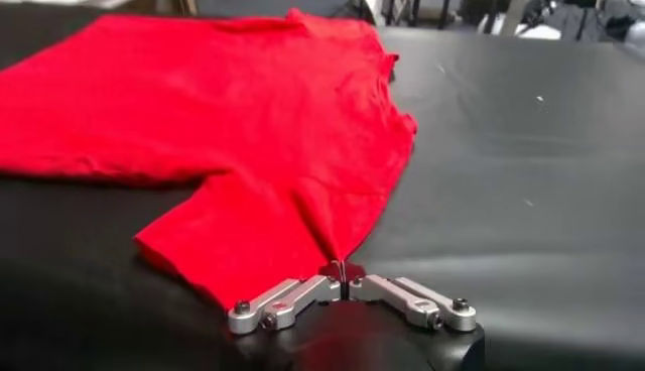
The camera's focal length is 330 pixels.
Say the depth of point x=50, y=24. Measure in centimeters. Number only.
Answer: 54.1
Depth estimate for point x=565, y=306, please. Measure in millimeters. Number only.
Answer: 215
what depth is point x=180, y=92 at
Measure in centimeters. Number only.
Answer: 37.7
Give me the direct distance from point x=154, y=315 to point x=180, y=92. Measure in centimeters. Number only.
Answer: 26.3
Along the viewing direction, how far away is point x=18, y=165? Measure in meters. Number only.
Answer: 0.281
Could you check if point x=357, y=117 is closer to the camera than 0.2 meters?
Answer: Nope
